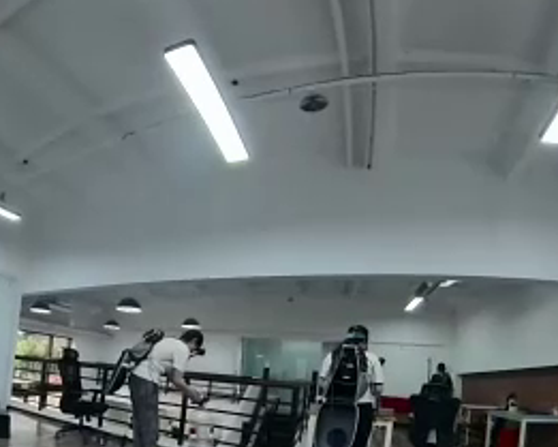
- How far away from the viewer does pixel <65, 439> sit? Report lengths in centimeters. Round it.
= 241
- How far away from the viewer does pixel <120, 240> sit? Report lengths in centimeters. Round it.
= 391
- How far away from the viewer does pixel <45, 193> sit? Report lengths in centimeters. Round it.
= 401
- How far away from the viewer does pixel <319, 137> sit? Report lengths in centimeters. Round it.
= 365
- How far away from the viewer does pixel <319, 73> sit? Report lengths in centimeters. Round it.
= 295
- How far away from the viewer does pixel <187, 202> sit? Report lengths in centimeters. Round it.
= 396
